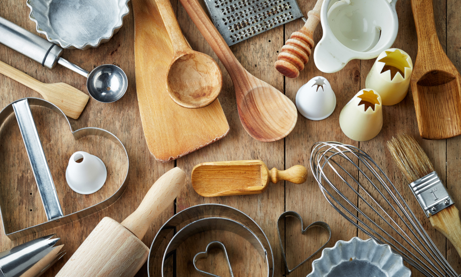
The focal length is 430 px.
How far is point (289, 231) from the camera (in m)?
0.515
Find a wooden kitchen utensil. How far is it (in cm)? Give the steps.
Pixel: (240, 177)
Opposite edges: (192, 180), (306, 173)
Apparent size = √((306 - 192)² + (180 - 173)²) = 114 px
True size ≈ 13.6 cm
Depth = focal length × true size / apparent size = 430 × 13.6 / 114 = 51.3 cm
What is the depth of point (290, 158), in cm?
53.2
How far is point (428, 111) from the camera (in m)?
0.524
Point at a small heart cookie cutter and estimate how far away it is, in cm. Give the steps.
Pixel: (302, 232)
Opposite edges: (286, 273), (302, 218)
Apparent size = √((302 - 286)² + (273 - 218)²) = 57 px
True size ≈ 6.8 cm
Depth = focal length × true size / apparent size = 430 × 6.8 / 57 = 51.3 cm
